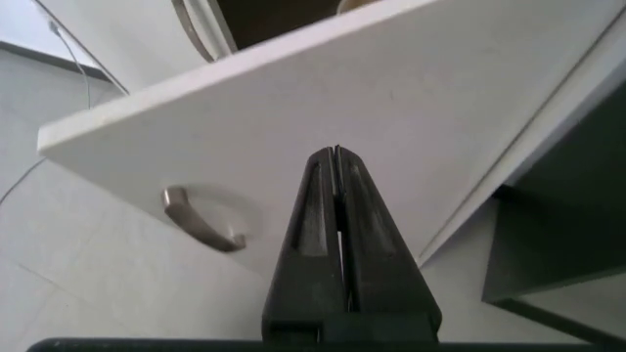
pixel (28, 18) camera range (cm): 116.0
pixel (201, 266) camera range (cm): 99.5
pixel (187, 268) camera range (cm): 100.3
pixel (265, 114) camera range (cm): 15.3
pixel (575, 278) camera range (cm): 44.5
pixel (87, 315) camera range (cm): 101.6
